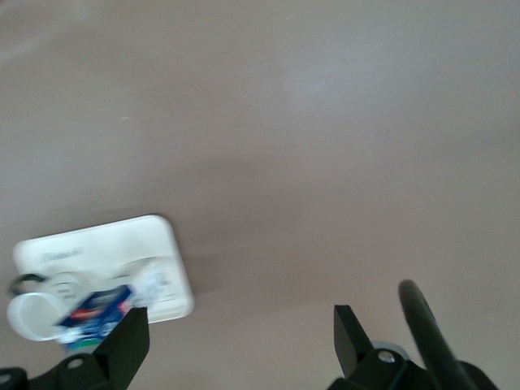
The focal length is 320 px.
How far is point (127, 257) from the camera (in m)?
0.607
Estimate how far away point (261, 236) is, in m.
0.595
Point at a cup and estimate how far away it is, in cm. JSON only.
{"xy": [38, 305], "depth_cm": 57.3}
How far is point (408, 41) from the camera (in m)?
0.508
